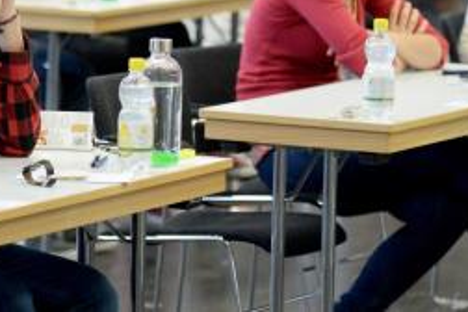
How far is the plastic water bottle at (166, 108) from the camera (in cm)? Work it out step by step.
Edges: (161, 38), (171, 165)
True size ≈ 25.7 cm
Size in pixels = √((171 − 161)² + (165 − 38)²) = 127 px
Focal length ≈ 3250 px
Depth = focal length × true size ÷ size in pixels = 3250 × 25.7 ÷ 127 = 657.7 cm
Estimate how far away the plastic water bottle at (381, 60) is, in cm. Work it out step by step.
Edges: (384, 18), (376, 103)
True size ≈ 19.1 cm
Size in pixels = √((384 − 376)² + (103 − 18)²) = 85 px
Depth = focal length × true size ÷ size in pixels = 3250 × 19.1 ÷ 85 = 730.3 cm
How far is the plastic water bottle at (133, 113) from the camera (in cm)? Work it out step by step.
Edges: (135, 58), (135, 169)
True size ≈ 21.7 cm
Size in pixels = 169 − 58 = 111 px
Depth = focal length × true size ÷ size in pixels = 3250 × 21.7 ÷ 111 = 635.4 cm
